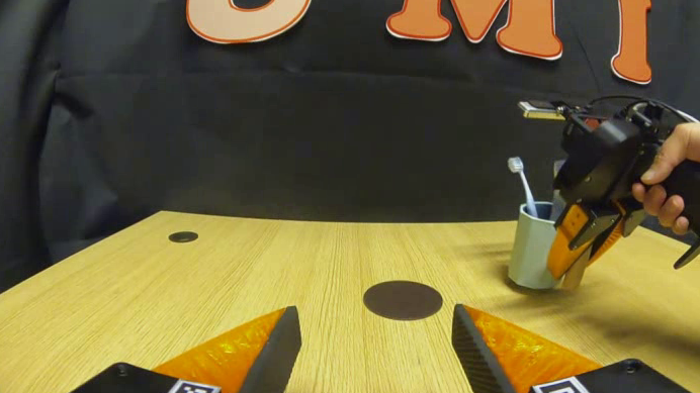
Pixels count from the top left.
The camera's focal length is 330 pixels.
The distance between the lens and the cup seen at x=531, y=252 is 0.354 m.
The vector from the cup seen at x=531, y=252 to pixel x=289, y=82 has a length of 0.519 m.
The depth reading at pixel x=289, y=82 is 0.569 m.
